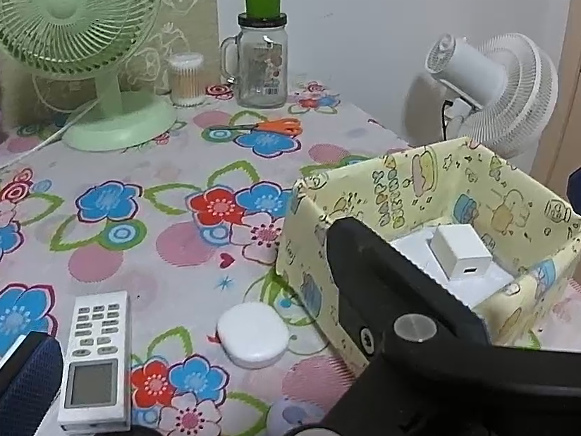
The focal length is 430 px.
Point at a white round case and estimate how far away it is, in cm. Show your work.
Location: (253, 337)
Edges: (225, 354), (279, 315)
Apparent span = √((279 - 225)² + (354 - 315)²) = 67 px
Real span ≈ 4.8 cm
Depth = focal length · real span / apparent span = 430 · 4.8 / 67 = 30.8 cm
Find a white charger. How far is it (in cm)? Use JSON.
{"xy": [460, 250], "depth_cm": 32.9}
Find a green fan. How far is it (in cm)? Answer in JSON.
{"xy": [71, 15], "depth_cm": 41.0}
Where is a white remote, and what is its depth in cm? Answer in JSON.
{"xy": [96, 357], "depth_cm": 27.2}
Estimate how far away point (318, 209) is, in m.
0.27
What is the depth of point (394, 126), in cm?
95.2
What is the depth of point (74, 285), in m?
0.36
